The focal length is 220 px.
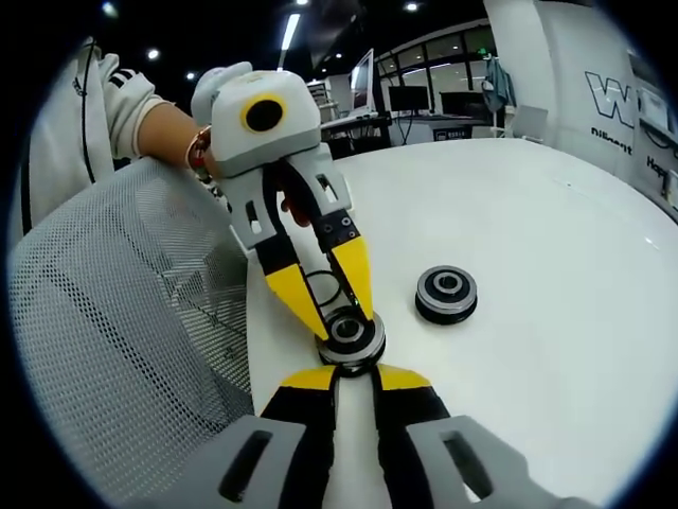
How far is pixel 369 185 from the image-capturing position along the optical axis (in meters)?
0.37

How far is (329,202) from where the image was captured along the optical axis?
13.9 cm

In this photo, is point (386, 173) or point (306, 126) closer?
point (306, 126)

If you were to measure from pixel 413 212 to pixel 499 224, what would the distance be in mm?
108

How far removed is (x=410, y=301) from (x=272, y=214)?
11.4 cm

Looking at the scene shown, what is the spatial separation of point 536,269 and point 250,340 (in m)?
0.25

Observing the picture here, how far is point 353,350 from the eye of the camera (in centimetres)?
11.6

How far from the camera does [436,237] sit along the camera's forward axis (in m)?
0.21

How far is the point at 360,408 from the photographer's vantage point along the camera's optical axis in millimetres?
103

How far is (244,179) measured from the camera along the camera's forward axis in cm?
13.9

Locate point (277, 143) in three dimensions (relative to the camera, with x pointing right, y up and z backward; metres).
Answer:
(-0.046, 0.076, -0.127)

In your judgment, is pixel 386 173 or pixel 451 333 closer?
pixel 451 333

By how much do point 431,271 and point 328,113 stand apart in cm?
444.9

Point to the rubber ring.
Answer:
(378,341)

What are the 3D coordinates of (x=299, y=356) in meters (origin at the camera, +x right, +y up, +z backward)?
(-0.032, -0.064, -0.138)

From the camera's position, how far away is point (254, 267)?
0.24 metres

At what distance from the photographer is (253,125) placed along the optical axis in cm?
10.8

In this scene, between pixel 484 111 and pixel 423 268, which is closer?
pixel 423 268
